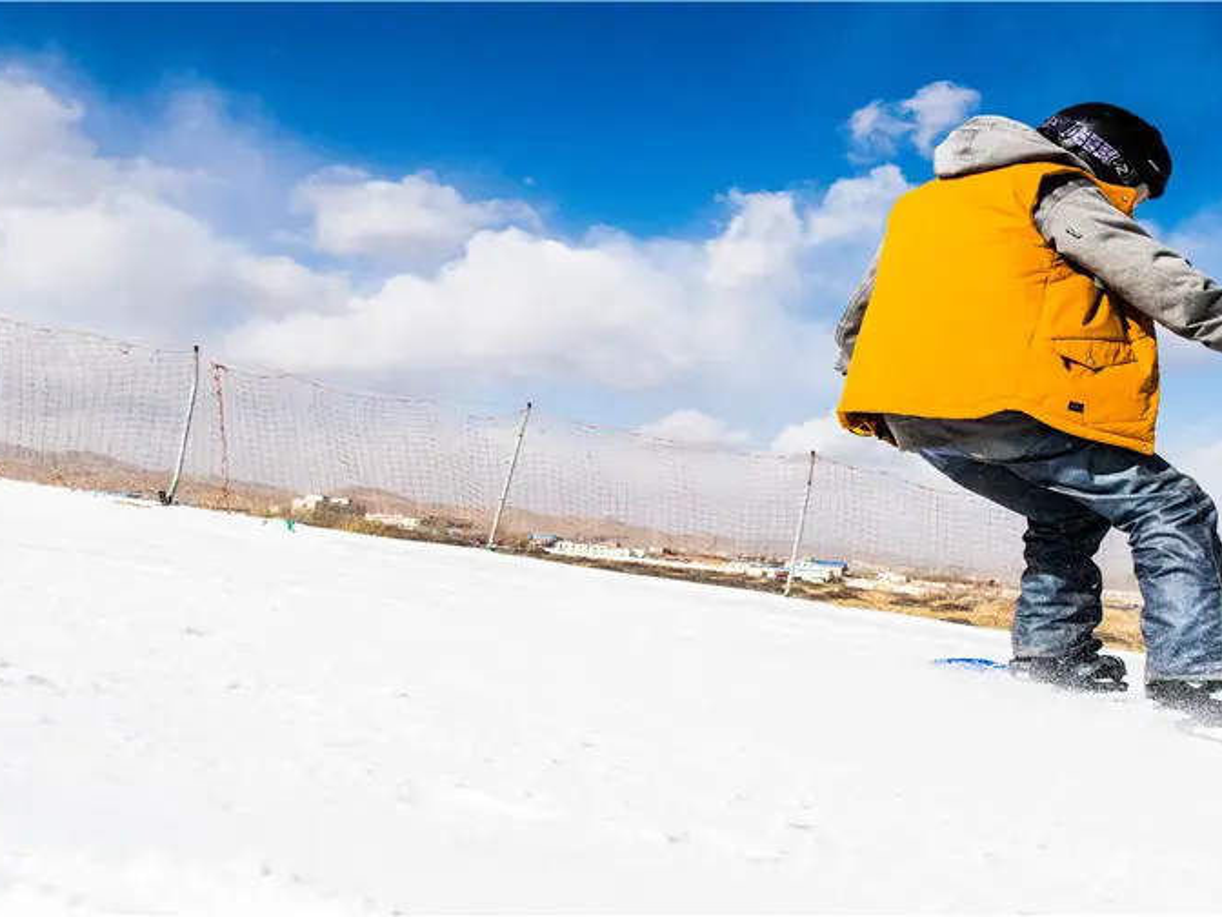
Measured from the camera, the snowboarder near (1071,392) is 2.3 metres away.
The estimated distance from the gray hooded sweatshirt near (1091,257) to the snowboarder near (1071,392) is 0.3 metres.
The camera's distance to the gray hooded sweatshirt near (1091,257) comes out to 2.4 metres.
